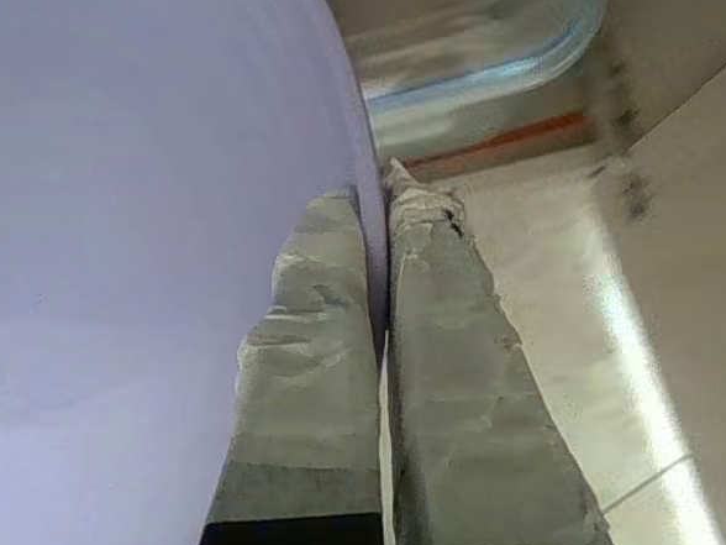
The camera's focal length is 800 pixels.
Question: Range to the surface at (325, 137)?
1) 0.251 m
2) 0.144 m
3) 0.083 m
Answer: 2) 0.144 m

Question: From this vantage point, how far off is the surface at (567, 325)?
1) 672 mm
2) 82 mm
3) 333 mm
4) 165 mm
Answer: 1) 672 mm

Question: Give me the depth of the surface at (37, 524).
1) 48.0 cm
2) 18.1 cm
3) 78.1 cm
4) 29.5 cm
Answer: 2) 18.1 cm

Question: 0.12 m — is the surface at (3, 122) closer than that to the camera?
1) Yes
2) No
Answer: 2) No

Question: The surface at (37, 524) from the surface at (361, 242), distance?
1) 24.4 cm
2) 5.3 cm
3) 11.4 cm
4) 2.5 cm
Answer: 3) 11.4 cm

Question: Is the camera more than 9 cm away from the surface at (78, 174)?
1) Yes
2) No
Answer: 1) Yes

